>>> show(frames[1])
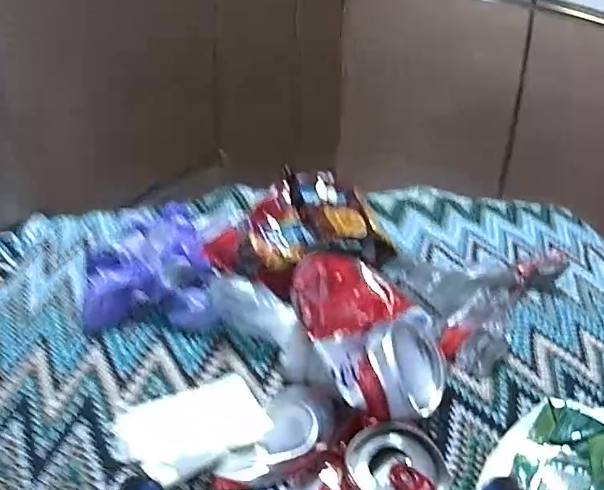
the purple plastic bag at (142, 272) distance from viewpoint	30.3 cm
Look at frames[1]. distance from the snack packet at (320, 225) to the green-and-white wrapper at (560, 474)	20.2 cm
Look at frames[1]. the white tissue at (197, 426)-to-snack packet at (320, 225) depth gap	9.1 cm
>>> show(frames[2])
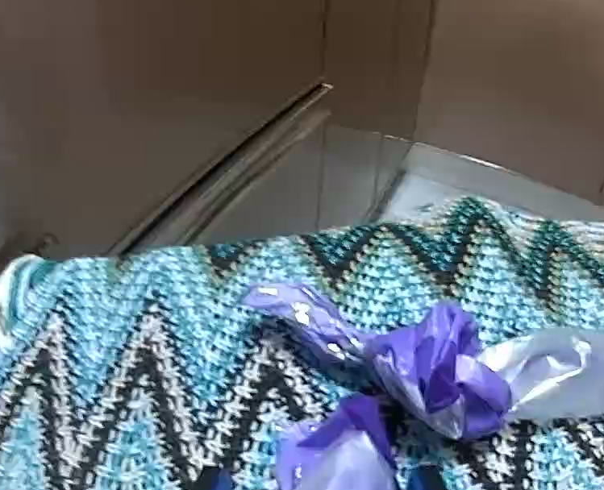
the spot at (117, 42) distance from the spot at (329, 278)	15.4 cm
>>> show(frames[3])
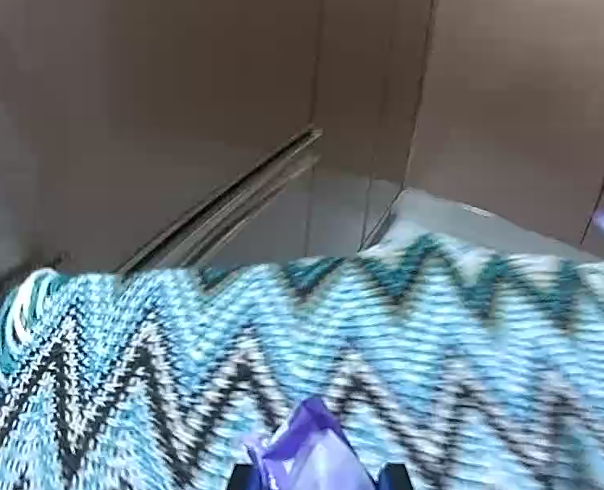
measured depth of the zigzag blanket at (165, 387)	17.1 cm
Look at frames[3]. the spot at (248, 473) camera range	10.2 cm
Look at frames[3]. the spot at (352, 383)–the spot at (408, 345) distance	3.3 cm
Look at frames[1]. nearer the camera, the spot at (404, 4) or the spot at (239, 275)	The spot at (239, 275)
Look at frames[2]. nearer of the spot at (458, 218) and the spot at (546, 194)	The spot at (458, 218)
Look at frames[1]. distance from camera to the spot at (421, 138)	124.8 cm
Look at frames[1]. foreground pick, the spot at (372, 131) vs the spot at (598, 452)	The spot at (598, 452)
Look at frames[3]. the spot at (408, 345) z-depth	19.8 cm
